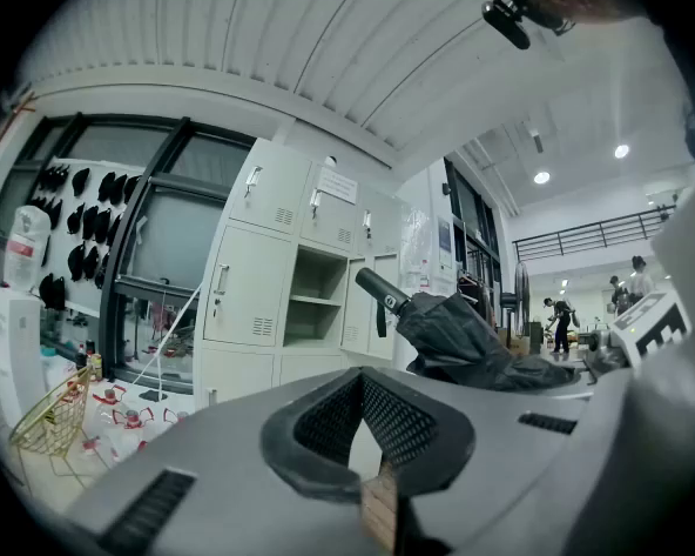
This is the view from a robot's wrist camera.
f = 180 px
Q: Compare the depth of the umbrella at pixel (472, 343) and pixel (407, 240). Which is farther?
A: pixel (407, 240)
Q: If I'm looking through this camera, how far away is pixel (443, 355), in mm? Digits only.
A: 158
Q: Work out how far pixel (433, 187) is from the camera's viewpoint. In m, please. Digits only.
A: 2.134
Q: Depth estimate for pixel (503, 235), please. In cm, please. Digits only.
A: 423.1
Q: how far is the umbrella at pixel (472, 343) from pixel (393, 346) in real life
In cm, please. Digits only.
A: 49.2
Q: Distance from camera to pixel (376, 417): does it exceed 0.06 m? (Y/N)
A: Y
